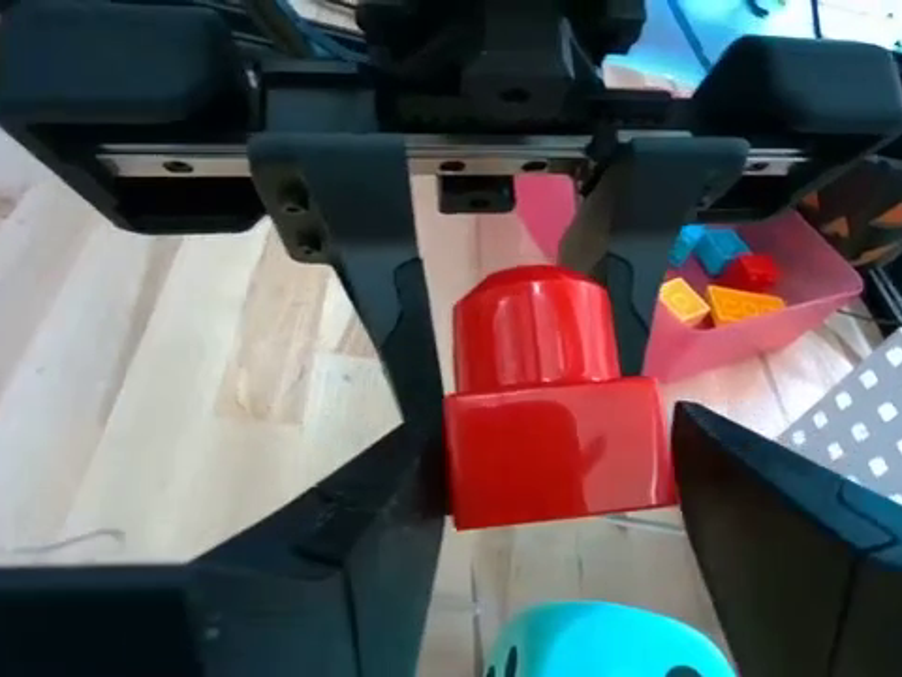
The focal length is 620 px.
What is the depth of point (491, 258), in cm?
43.3
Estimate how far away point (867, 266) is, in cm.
49.3
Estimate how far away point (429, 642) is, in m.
0.26
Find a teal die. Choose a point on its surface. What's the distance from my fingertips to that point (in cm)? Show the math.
Where the fingertips would meet: at (574, 440), depth ≈ 10.9 cm
Teal die: at (574, 638), depth ≈ 20.6 cm
Forward = object depth − fingertip depth = 20.6 − 10.9 = 9.7 cm
Right of the fingertips ≈ 0.9 cm
Down from the fingertips ≈ 8.3 cm
Straight-line distance = √(forward² + right² + down²) = √(9.7² + 0.9² + 8.3²) = 12.8 cm
